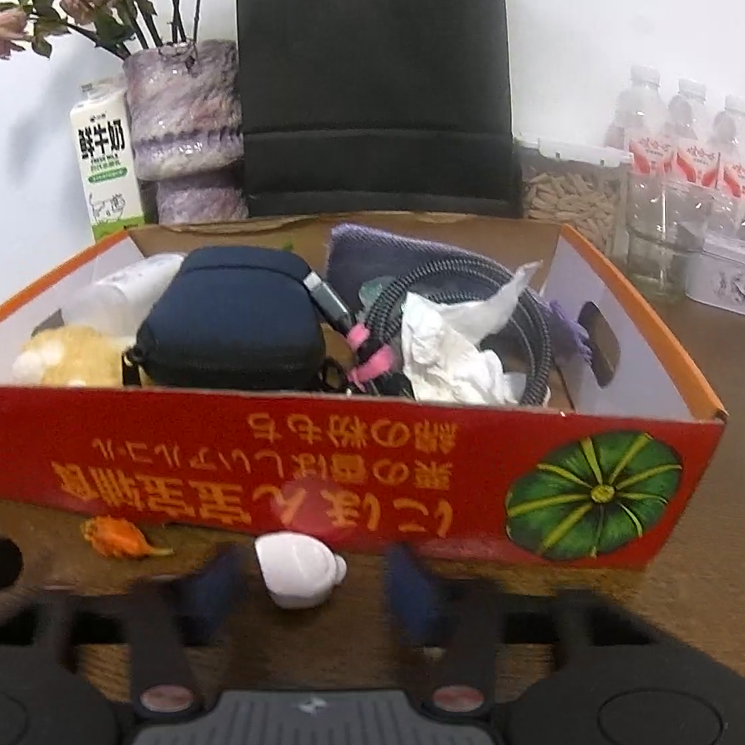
Question: Which vertical line of a 3x3 composition grid lies farther from the navy fabric pouch: left or right?
Answer: right

Question: Applying a synthetic depth-of-field filter focused right near the lens, which would lose less detail, the navy fabric pouch or the small white cap located at (640, 74)?
Answer: the navy fabric pouch

Question: If the navy fabric pouch and the small white cap located at (640, 74) traded places in a tray, with the navy fabric pouch moving to where the small white cap located at (640, 74) is, which way in the image would the navy fabric pouch move, left or right?
Answer: right

